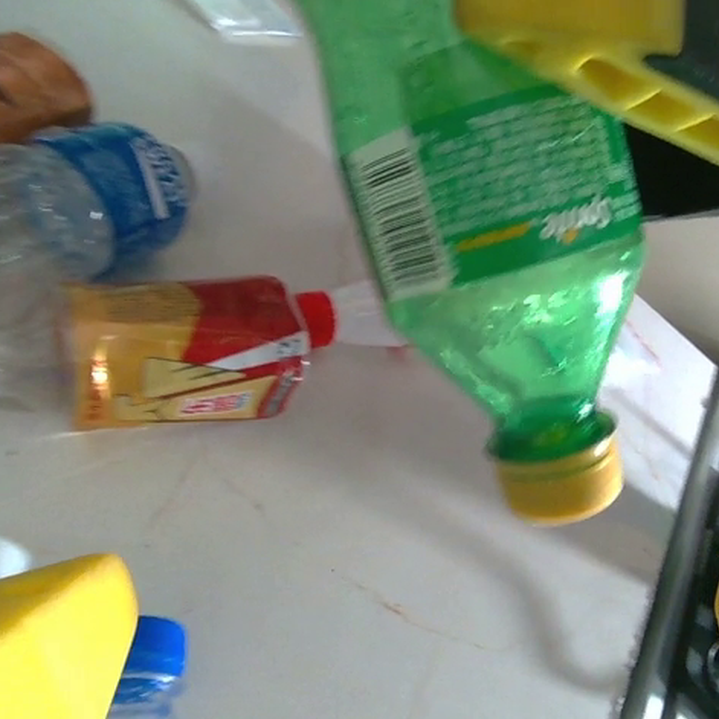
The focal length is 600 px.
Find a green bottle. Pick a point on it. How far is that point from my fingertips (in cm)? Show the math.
Where the fingertips would meet: pixel (424, 584), depth ≈ 9.4 cm
Green bottle: pixel (490, 179), depth ≈ 11.5 cm
Ahead = object depth - fingertip depth = 11.5 - 9.4 = 2.1 cm
Right of the fingertips ≈ 1.3 cm
Down from the fingertips ≈ -7.0 cm
Straight-line distance = sqrt(ahead^2 + right^2 + down^2) = sqrt(2.1^2 + 1.3^2 + (-7.0)^2) = 7.4 cm
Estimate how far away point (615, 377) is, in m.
0.47
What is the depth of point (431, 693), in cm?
25.1
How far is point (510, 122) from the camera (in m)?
0.11
